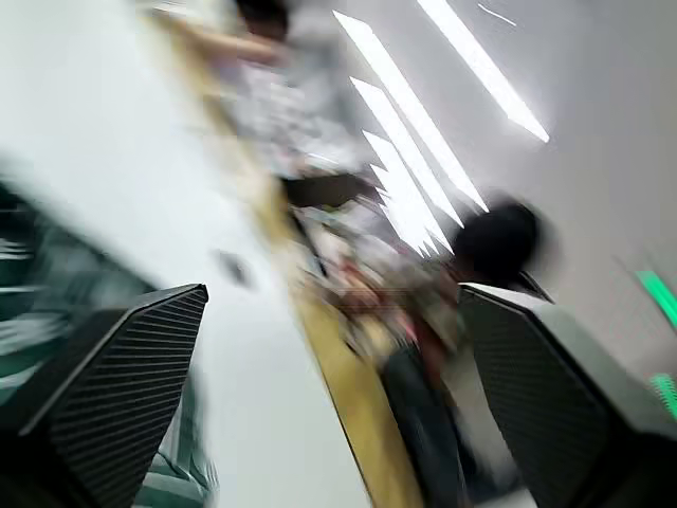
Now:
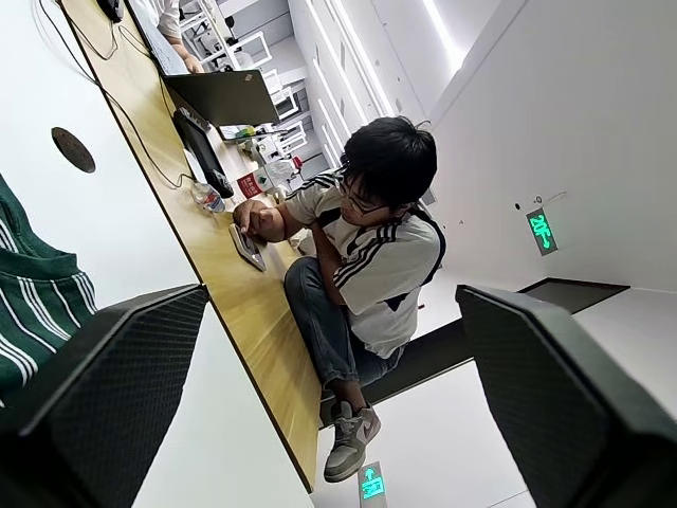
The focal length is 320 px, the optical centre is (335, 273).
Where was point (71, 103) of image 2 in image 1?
[234, 225]
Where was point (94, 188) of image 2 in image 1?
[253, 306]
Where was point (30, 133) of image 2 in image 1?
[212, 264]
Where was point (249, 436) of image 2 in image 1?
out of view
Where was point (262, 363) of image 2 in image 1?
[379, 478]
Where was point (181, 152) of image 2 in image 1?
[299, 249]
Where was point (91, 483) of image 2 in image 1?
on the gripper
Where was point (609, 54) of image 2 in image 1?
out of view
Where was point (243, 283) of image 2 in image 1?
[353, 378]
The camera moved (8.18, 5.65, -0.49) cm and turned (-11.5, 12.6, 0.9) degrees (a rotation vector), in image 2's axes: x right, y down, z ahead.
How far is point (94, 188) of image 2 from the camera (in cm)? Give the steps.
Same point in image 1: (253, 306)
Lens distortion: small
With the camera's turn undone = (253, 306) rotated by (11.5, -12.6, -0.9) degrees = (172, 243)
Disparity in x = 172 - 94 = 78 px
Pixels from centre = 172 - 335 = -163 px
Depth = (focal length × move right - pixels from centre × move ahead) / disparity = (320 × 8.18 - (-163) × (-0.49)) / 78 = (2617.6 - 79.87) / 78 = 2537.73 / 78 = 32.5 cm
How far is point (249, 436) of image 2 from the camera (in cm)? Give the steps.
Same point in image 1: out of view, so can't triangulate
Depth ≈ 38.8 cm
